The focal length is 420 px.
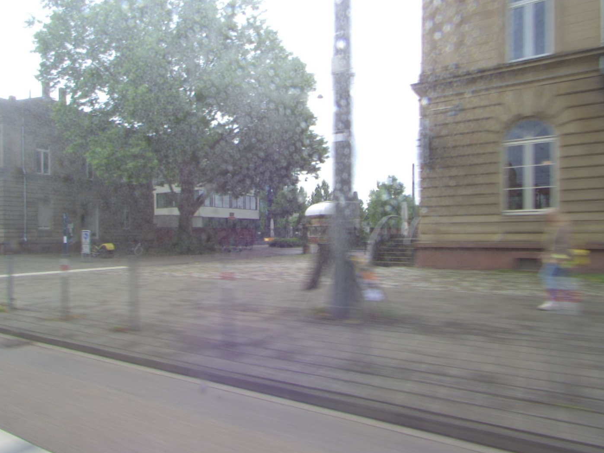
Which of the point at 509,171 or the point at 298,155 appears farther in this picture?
the point at 298,155

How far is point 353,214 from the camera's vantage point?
6.89 m

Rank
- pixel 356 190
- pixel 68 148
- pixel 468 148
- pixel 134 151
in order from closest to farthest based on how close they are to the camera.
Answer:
1. pixel 356 190
2. pixel 468 148
3. pixel 134 151
4. pixel 68 148

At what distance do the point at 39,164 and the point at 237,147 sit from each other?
1778 centimetres

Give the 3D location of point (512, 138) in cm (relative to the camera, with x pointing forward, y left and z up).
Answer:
(1640, -772, 311)

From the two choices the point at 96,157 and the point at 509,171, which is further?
the point at 96,157

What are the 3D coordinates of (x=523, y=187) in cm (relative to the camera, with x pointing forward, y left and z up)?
(1617, -799, 134)

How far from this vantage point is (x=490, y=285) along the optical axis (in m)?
10.5

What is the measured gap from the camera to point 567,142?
12543mm

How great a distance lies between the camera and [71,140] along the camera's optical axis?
31545 millimetres

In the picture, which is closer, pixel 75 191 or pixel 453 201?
pixel 453 201

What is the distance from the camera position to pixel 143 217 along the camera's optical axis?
37.4m

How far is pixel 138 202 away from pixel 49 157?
8.03 meters

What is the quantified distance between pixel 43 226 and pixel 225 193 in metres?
18.3

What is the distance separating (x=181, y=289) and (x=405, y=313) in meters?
5.75

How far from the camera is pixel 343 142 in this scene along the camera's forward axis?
6.89 m

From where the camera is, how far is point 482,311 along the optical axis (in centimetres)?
760

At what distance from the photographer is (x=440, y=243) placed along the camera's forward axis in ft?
46.3

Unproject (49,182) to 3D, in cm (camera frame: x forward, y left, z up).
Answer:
(2985, 1857, 312)

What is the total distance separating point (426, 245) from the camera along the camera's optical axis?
1423 centimetres

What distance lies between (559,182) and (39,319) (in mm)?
13389

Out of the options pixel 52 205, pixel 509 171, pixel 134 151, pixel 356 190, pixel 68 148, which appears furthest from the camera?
pixel 52 205

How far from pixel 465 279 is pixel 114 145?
21149mm
